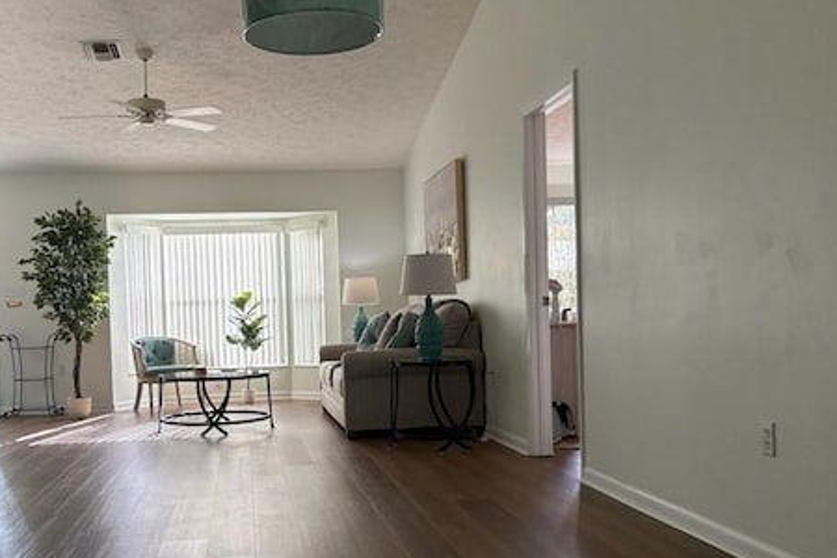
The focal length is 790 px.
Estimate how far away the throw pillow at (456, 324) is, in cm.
596.1
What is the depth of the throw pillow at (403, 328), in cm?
626.6
